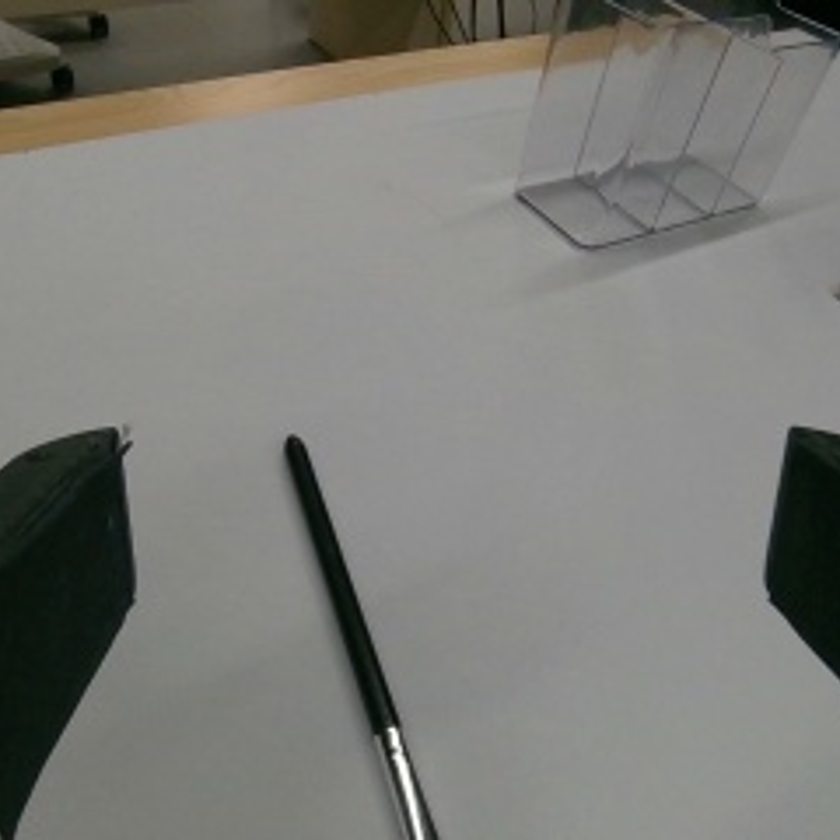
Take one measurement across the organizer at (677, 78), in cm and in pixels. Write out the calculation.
Physical size ≈ 13.1 cm
Edge pixels: (530, 124), (796, 124)
Size in the image = 796 − 530 = 266 px
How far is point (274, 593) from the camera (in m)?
0.216
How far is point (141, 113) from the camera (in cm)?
45.0
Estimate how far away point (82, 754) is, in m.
0.180
